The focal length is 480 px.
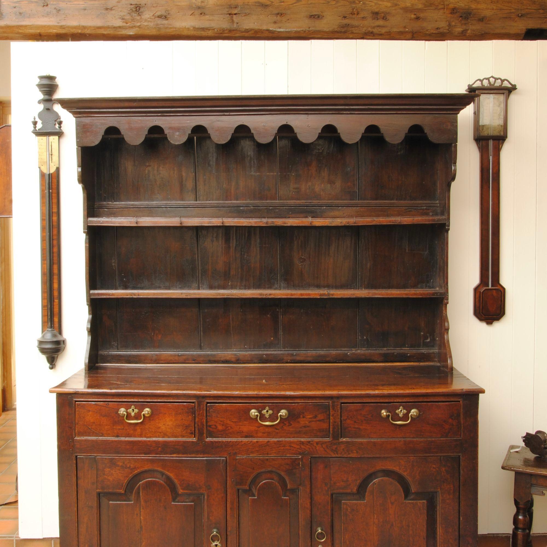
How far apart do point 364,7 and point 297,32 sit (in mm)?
404

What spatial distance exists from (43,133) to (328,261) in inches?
63.8

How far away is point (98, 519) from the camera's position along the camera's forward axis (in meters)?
2.06

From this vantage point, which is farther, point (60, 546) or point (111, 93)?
point (111, 93)

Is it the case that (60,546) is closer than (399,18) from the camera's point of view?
Yes

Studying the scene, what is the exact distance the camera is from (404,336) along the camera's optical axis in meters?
2.50

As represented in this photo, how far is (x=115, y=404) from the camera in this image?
2.07 meters

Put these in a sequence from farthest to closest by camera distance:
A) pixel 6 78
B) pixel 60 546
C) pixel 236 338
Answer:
pixel 6 78 > pixel 236 338 > pixel 60 546

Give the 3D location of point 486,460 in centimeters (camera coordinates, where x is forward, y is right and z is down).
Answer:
(256, 113, 99)

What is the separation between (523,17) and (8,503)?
4161 mm

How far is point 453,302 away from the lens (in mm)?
2553

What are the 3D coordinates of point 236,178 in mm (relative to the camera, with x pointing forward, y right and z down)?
(2477, -188, -485)

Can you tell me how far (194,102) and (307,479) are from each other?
171 cm

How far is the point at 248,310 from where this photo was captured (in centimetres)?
251

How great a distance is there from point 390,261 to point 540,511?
1.54m

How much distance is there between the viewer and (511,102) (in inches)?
99.6

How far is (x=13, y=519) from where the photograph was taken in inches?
109

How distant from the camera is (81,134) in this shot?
2.22 m

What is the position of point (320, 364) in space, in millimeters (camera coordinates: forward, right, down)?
(2469, 239, 462)

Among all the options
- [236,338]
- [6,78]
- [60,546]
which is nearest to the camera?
[60,546]

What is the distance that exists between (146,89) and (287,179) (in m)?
0.88

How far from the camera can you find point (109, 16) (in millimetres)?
2734
